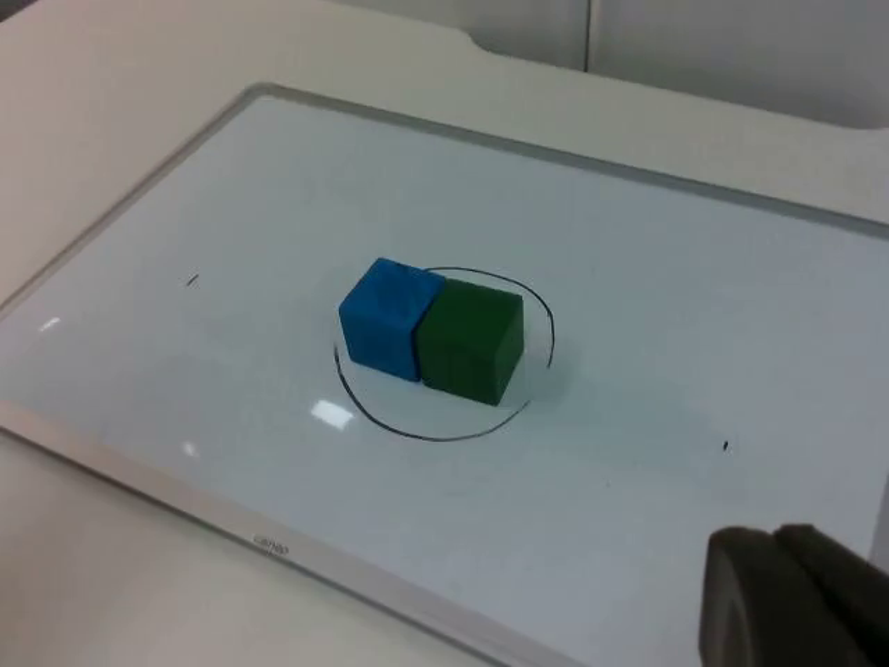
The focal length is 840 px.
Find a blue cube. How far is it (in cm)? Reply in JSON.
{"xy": [381, 313], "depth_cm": 48.9}
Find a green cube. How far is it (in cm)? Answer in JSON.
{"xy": [470, 334], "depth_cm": 47.3}
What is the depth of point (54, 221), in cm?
66.9
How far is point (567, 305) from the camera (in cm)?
55.1
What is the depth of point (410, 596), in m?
0.427
